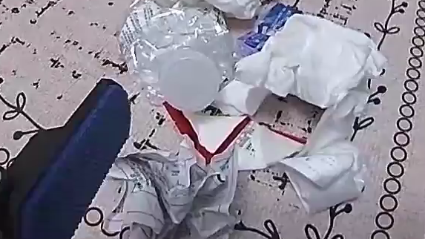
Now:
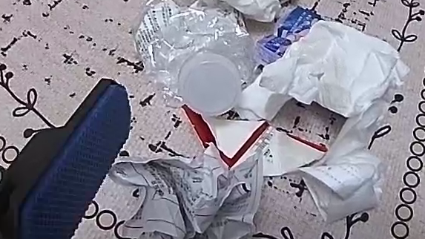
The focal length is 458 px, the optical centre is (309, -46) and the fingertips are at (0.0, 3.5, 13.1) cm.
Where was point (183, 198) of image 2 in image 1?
[161, 190]
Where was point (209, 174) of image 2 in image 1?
[183, 165]
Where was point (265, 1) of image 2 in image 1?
out of view
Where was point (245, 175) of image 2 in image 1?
[221, 166]
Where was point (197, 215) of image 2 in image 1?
[173, 205]
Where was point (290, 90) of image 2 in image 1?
[265, 82]
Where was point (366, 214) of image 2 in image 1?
[349, 205]
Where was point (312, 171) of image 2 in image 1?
[291, 163]
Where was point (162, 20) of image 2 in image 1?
[144, 21]
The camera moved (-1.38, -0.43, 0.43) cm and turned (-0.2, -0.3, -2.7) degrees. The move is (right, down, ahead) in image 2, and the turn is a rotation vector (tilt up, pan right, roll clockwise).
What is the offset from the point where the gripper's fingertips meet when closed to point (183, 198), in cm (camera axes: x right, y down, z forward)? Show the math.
Match in image 1: (161, 190)
Lens distortion: too large to triangulate
Estimated depth ~ 15.4 cm
Right of the camera ~ -4.9 cm
Down from the camera ~ 9.4 cm
Offset = (right, down, depth) - fingertips = (-4.9, 9.4, 15.4) - (0.0, 3.5, 13.1) = (-4.9, 5.9, 2.3) cm
Would closing now pinch that exact spot? no
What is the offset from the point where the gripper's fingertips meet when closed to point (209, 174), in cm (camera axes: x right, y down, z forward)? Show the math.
Match in image 1: (183, 165)
Lens distortion: too large to triangulate
Estimated depth ~ 15.7 cm
Right of the camera ~ -3.8 cm
Down from the camera ~ 8.4 cm
Offset = (right, down, depth) - fingertips = (-3.8, 8.4, 15.7) - (0.0, 3.5, 13.1) = (-3.8, 4.9, 2.6) cm
Would closing now pinch that exact spot? no
